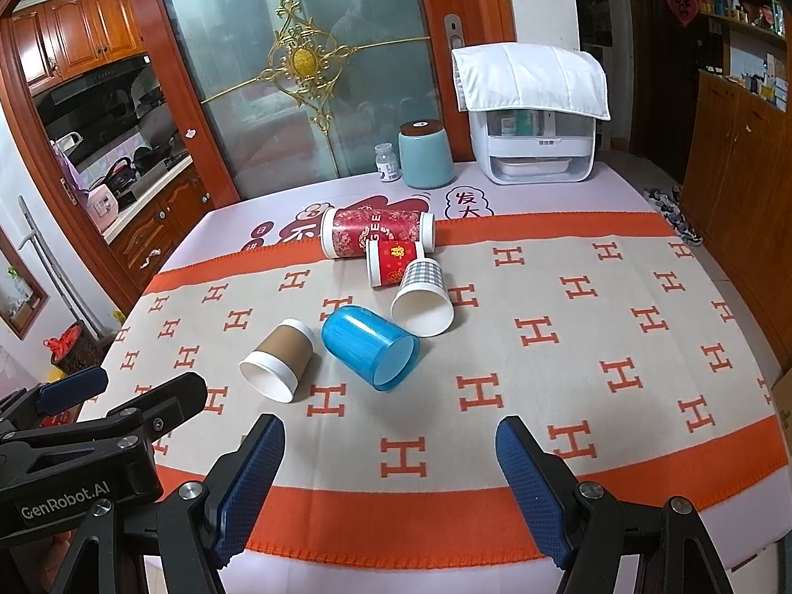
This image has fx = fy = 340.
**Question:** After turning the image a quarter turn clockwise, would the teal canister at column 425, row 157 sit below or above the brown paper cup at column 274, row 369?
**Answer:** below

**Question:** Sorting items by how far they are from the camera, farthest first, does the brown paper cup at column 274, row 369 come after the teal canister at column 425, row 157?
**Answer:** yes

**Question:** To drag the brown paper cup at column 274, row 369 toward the centre of the photo, which way should it be pulled, right or left?
**Answer:** right

